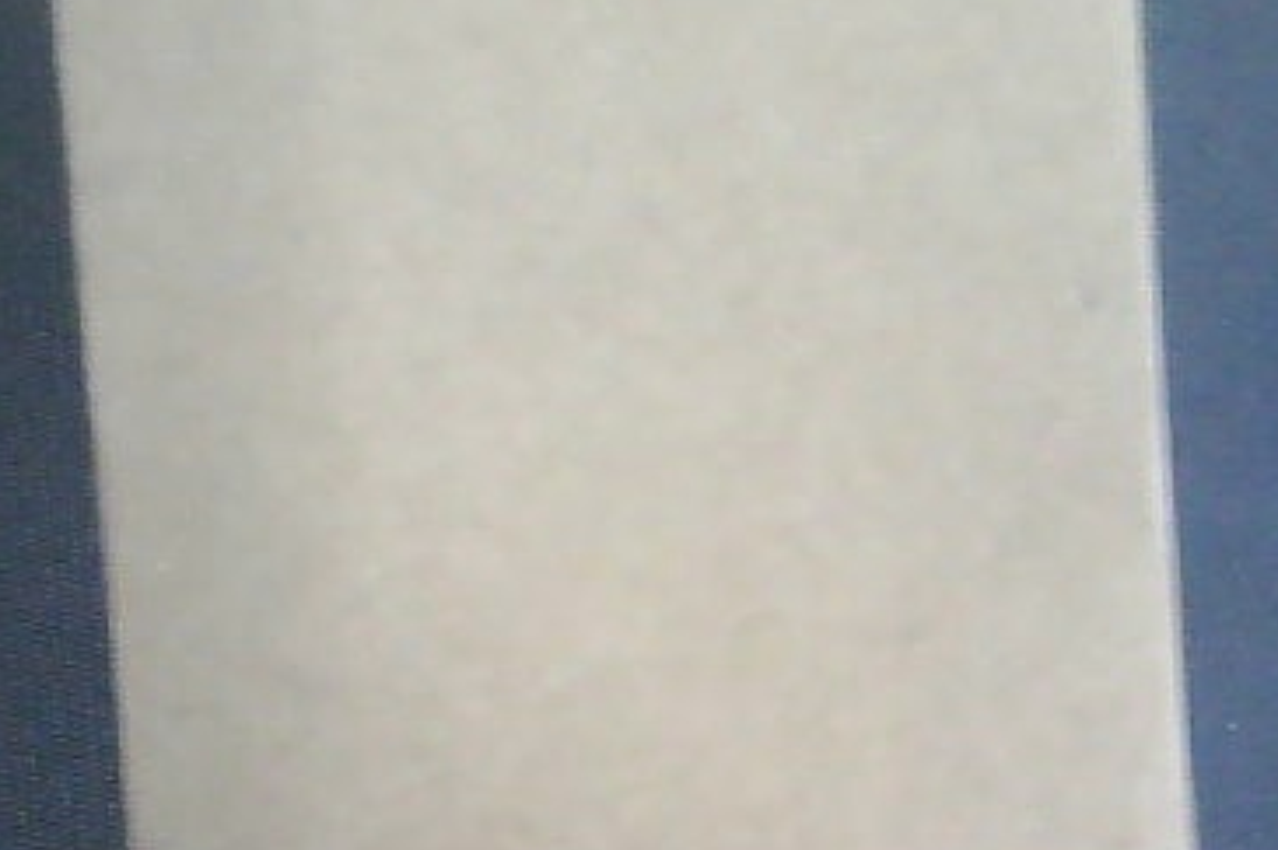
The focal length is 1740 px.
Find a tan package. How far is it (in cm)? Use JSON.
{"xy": [621, 309], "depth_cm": 7.7}
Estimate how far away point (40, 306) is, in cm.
31.3
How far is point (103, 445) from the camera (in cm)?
7.8
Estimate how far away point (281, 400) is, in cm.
7.7
